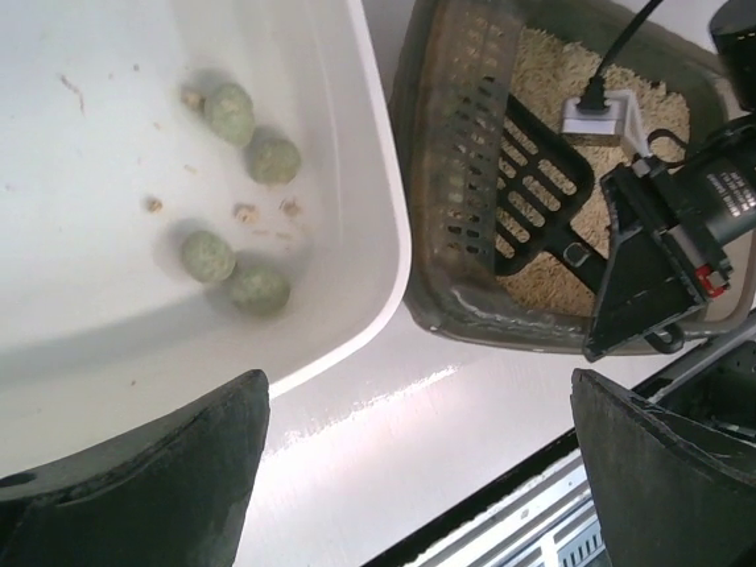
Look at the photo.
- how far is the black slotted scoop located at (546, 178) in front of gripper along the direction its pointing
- Estimated 21.6 cm.
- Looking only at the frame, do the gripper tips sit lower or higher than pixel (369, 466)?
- The gripper tips are higher in the frame.
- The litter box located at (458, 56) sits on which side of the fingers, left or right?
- The litter box located at (458, 56)? right.
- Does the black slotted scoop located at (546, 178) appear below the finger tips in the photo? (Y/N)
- N.
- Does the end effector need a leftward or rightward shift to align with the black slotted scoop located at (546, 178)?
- right
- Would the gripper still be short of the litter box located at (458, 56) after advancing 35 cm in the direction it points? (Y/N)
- N
